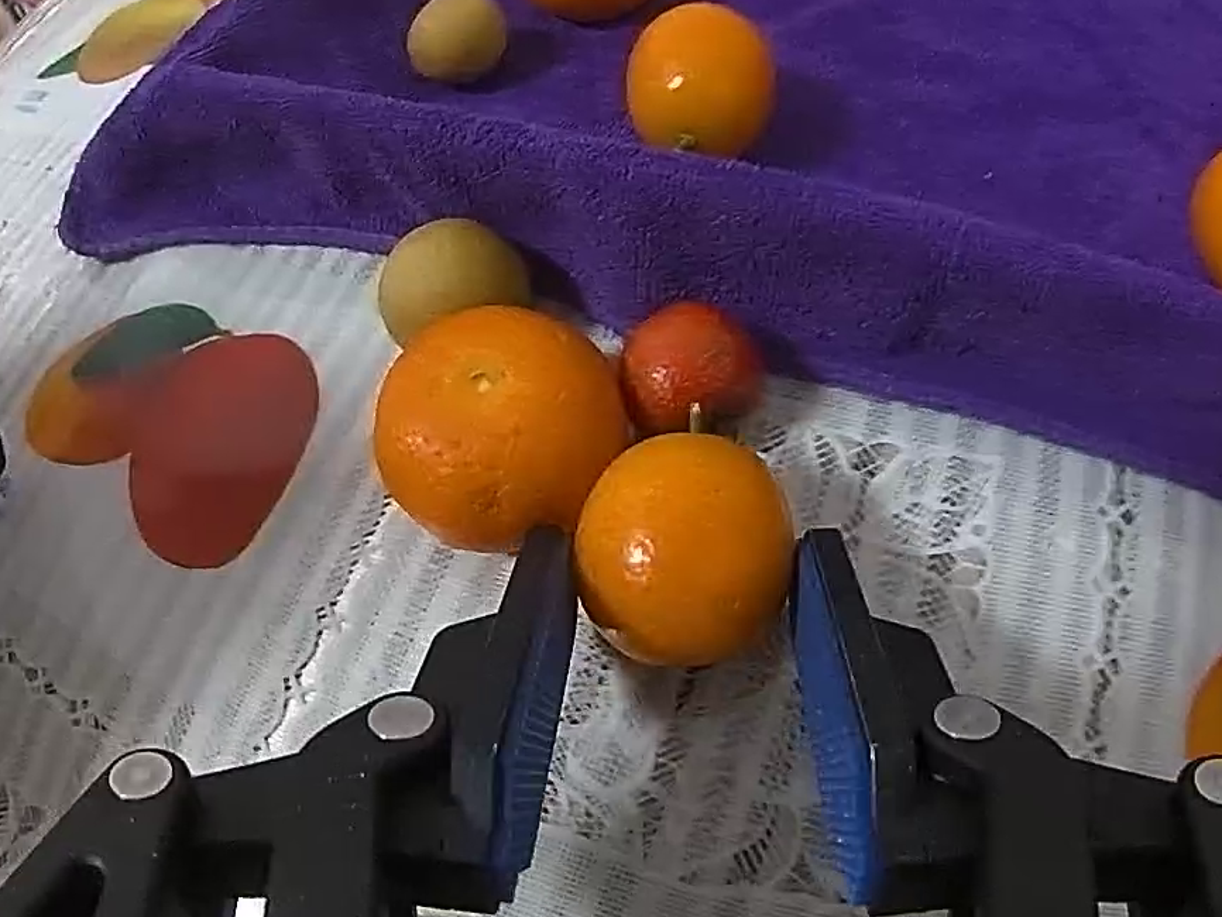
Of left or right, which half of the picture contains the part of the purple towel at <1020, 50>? right
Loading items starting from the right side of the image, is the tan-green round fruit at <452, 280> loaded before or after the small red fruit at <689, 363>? after
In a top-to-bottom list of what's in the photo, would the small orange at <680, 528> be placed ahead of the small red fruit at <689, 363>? no
